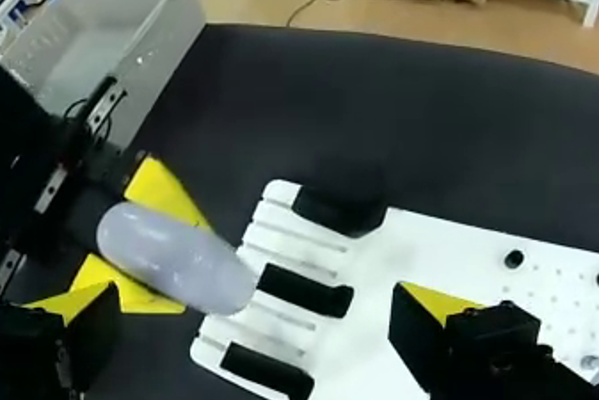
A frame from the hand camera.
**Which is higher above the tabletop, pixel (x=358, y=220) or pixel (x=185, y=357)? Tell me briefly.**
It's pixel (x=358, y=220).

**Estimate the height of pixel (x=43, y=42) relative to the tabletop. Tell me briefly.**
It's 4.3 cm up.

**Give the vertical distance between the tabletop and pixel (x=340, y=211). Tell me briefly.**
Its height is 3.2 cm.

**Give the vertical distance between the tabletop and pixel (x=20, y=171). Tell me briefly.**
Its height is 16.6 cm.

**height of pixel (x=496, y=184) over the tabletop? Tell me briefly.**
It's 0.0 cm up.

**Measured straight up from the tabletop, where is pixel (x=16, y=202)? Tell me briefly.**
Its height is 16.3 cm.

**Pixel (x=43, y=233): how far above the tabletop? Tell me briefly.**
Its height is 14.8 cm.

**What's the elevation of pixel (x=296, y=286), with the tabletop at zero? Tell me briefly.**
It's 2.8 cm up.

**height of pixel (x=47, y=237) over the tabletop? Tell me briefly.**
It's 14.5 cm up.

